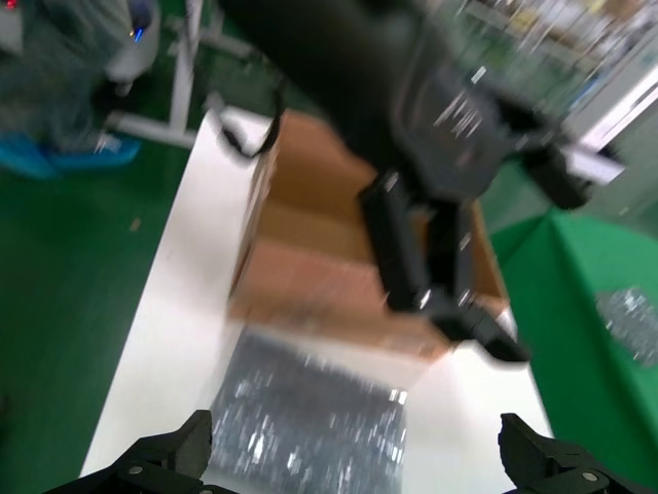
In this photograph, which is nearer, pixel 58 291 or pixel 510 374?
pixel 510 374

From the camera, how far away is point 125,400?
40.6 cm

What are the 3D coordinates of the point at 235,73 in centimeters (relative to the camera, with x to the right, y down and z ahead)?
(-52.9, -97.8, 222.7)

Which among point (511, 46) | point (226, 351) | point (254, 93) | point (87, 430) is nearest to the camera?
point (226, 351)

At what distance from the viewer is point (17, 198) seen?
121.5 centimetres

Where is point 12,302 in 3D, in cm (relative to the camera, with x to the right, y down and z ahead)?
(-82.9, 13.6, 103.8)

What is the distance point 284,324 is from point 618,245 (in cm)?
101.9

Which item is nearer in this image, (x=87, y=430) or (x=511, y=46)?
(x=87, y=430)

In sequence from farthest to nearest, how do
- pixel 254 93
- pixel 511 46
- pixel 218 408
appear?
1. pixel 511 46
2. pixel 254 93
3. pixel 218 408

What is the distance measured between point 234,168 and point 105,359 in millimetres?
703

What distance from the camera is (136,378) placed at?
1.385 ft

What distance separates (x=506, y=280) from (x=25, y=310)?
1.295m

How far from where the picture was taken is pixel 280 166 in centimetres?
60.6

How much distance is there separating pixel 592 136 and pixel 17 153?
3.105 m

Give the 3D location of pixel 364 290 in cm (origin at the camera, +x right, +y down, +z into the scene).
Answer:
(3.7, 4.6, 45.0)

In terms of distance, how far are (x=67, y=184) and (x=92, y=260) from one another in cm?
31.7

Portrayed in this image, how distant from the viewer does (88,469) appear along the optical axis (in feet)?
1.190

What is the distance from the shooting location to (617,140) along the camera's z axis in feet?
13.015

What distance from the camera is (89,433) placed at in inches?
36.63

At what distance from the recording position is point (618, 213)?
2.961 m

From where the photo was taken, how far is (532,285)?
1044 mm

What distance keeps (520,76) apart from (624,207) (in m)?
1.696

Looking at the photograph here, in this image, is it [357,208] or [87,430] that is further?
[87,430]
